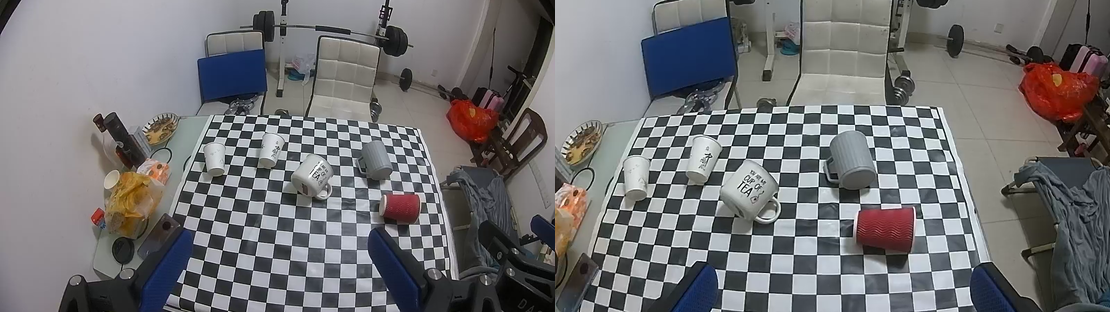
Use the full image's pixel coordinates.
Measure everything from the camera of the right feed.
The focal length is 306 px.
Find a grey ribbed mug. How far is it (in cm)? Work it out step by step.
Location: (852, 159)
Edges: (838, 134), (856, 189)
Apparent span = sqrt((856 - 838)**2 + (189 - 134)**2) = 58 px
Physical span ~ 12.2 cm
Depth = focal length * physical span / apparent span = 306 * 12.2 / 58 = 64.4 cm
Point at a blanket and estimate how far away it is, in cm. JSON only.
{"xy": [1088, 217], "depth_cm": 119.0}
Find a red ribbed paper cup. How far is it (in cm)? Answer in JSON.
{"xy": [887, 230], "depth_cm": 51.8}
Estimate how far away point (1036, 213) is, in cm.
148.0
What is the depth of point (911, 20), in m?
2.288
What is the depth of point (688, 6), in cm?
111.9
